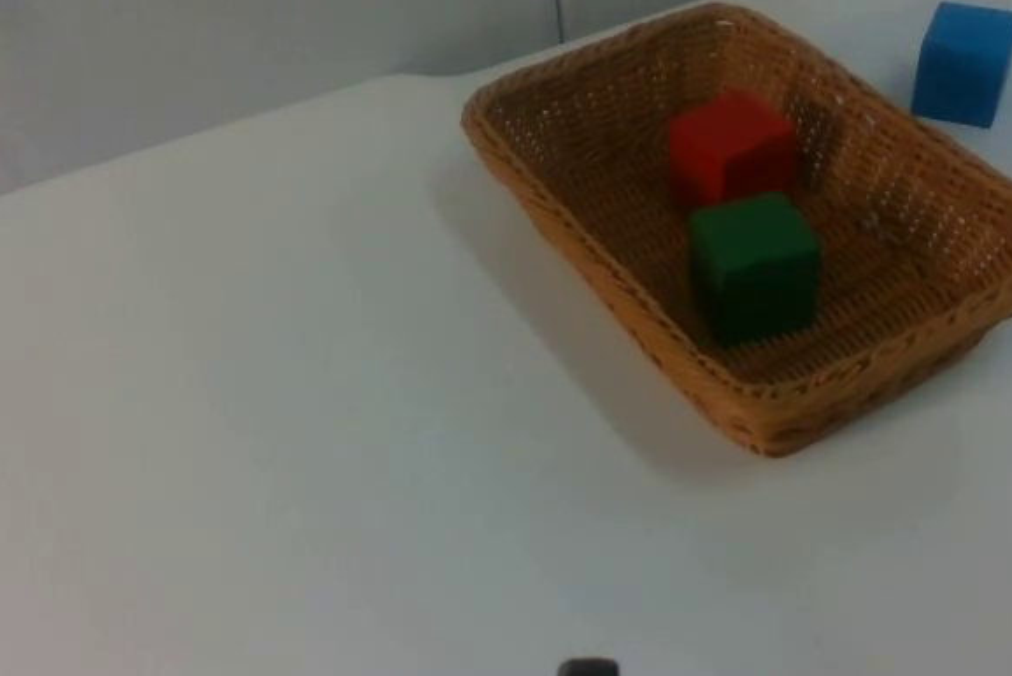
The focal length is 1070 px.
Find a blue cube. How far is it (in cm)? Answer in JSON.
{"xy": [965, 62], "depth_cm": 62.3}
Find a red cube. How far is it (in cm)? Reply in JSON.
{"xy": [734, 148], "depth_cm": 55.6}
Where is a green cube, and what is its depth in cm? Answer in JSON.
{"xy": [751, 262], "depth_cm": 49.7}
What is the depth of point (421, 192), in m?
0.652
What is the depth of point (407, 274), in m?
0.605
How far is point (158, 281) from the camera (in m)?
0.615
